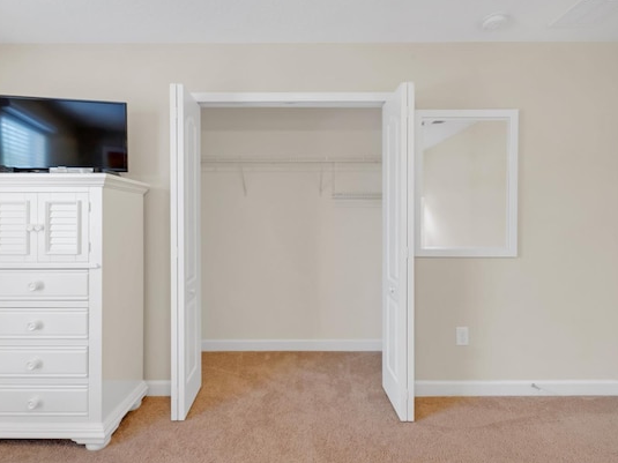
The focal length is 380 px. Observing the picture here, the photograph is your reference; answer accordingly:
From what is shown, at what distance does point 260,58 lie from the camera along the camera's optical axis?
104 inches

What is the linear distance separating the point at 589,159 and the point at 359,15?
6.08 ft

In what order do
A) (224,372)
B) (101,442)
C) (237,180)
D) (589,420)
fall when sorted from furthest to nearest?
(237,180) > (224,372) > (589,420) > (101,442)

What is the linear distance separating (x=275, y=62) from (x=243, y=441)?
2.39 m

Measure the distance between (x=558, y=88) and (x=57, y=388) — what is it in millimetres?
3623

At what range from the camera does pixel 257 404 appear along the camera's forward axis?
2542mm

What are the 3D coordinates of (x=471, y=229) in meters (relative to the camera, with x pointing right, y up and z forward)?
(1.12, 0.02, 2.68)

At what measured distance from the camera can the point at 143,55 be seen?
2614mm

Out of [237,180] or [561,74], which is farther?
[237,180]

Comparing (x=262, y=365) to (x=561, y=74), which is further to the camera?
(x=262, y=365)

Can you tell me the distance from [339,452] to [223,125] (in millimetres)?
2896

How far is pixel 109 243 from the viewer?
6.88 ft

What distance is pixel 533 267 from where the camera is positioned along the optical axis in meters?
2.70

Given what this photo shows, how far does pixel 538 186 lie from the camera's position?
8.82ft

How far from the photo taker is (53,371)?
6.62 feet

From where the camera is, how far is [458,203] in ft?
8.75

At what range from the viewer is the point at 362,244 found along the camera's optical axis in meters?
3.76

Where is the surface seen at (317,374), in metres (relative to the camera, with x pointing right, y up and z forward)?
(0.06, -1.15, 3.08)

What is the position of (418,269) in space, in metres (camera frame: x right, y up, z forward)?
(0.75, -0.26, 2.67)

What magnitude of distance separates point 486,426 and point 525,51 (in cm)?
246

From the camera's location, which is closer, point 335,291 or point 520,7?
point 520,7

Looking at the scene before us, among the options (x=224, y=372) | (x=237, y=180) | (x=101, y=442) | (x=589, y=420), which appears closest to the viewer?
(x=101, y=442)

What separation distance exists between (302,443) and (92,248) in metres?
1.55
